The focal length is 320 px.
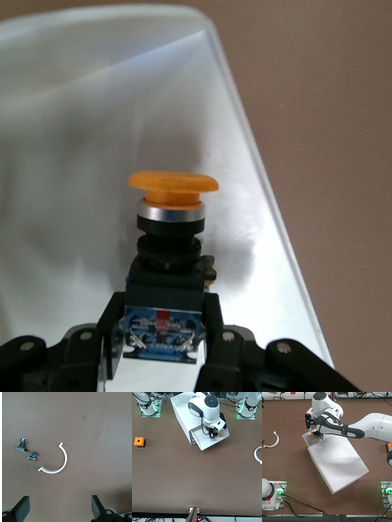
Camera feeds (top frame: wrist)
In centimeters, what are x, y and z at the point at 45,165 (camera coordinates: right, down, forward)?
(-8.2, -1.7, 17.0)

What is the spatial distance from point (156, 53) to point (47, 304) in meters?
0.150

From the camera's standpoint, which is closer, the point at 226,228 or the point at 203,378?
the point at 203,378

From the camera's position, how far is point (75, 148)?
17.0 centimetres

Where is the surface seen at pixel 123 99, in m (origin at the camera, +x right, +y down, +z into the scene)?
(-0.039, -0.052, 0.169)

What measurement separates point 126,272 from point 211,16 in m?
0.323

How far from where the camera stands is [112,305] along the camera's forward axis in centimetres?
14.1

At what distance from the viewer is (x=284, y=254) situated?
172 millimetres

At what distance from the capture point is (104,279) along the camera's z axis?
173 millimetres

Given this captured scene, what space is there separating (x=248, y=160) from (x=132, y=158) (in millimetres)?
62

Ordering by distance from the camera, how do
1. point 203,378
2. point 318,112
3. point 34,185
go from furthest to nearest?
point 318,112
point 34,185
point 203,378

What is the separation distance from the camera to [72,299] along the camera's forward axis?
174mm

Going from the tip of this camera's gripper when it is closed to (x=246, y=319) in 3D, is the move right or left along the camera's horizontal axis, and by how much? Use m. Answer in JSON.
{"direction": "right", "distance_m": 0.043}

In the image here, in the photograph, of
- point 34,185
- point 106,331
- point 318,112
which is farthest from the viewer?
point 318,112

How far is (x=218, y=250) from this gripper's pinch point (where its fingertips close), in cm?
4.2

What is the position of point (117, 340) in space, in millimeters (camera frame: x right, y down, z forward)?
(-34, 63, 136)

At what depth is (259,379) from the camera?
10.5cm

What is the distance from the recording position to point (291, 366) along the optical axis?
0.099 meters

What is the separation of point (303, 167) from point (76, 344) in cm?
33.0

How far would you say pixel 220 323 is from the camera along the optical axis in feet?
0.419

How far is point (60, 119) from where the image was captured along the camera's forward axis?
0.169 m

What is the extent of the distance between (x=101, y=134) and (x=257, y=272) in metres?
0.113

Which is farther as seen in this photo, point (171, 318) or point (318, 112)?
point (318, 112)

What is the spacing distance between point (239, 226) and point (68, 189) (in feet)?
0.314

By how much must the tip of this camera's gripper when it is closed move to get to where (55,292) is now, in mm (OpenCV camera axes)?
(-63, -6, 10)

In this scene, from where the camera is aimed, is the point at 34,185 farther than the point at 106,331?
Yes

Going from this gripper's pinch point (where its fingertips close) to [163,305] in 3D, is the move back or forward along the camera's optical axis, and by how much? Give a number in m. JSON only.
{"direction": "back", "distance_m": 0.037}
